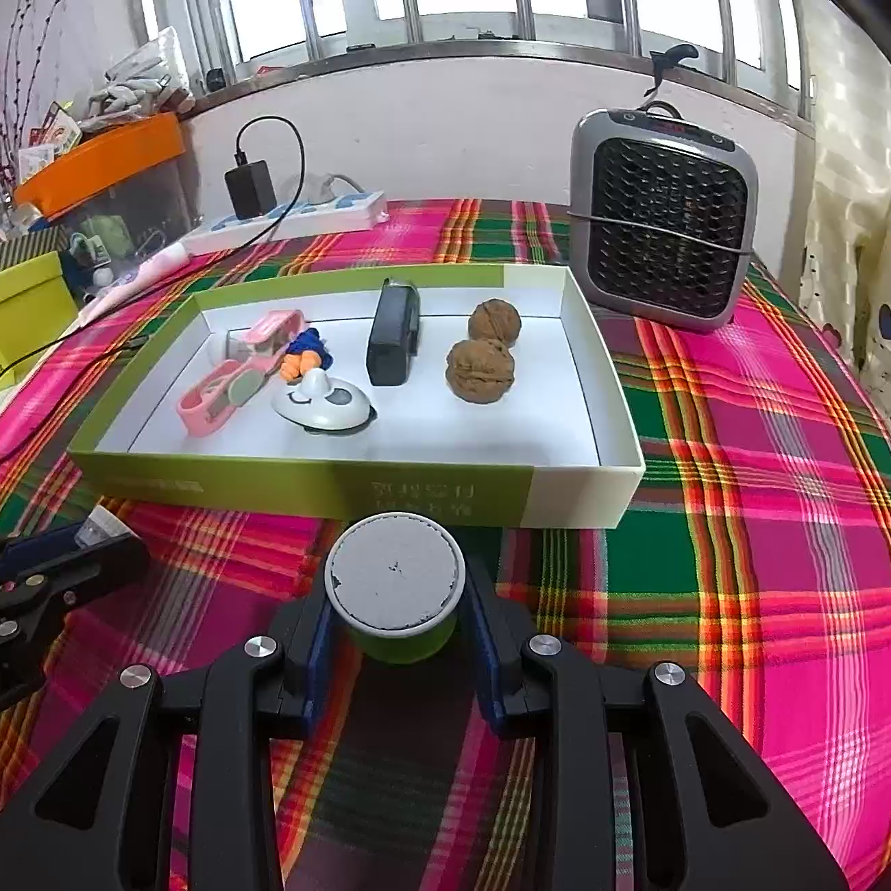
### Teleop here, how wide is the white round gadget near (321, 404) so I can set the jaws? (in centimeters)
3.8 cm wide.

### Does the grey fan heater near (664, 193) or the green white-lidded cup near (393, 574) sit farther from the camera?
The grey fan heater sits farther back.

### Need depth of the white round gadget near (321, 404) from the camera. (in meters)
Roughly 0.171 m.

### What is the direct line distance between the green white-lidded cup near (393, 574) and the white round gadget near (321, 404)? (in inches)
Best guess: 3.7 in.

